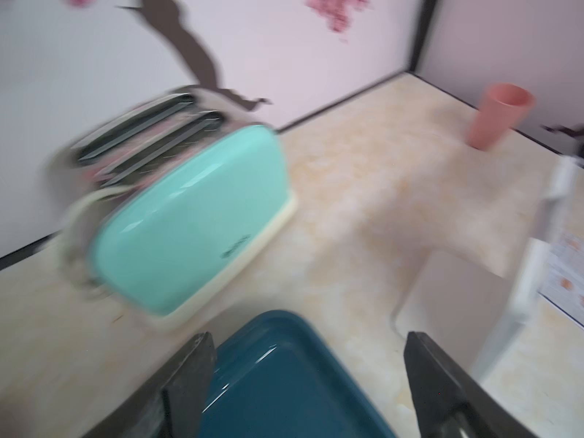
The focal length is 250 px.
> Is the distance from the camera to point (35, 362) greater than the distance to point (92, 182)? Write 1 for yes and 0 for no.
1
> Please determine how far apart point (92, 182) and point (481, 175) are. Give it in cm. Tell me briefly.
Point (92, 182) and point (481, 175) sit about 61.5 cm from each other.
> If I'm looking through this camera, how far away is point (142, 302) in cm? Tell me briefly.
Point (142, 302) appears at a camera distance of 29.3 cm.
